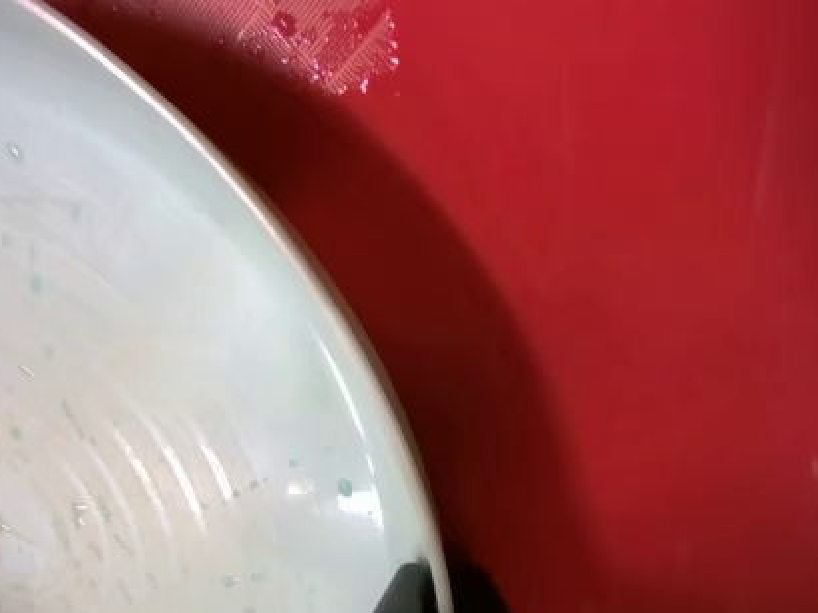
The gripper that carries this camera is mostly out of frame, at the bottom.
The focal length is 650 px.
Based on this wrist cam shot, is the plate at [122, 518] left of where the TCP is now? Yes.
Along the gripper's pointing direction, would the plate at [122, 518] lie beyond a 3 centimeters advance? No.
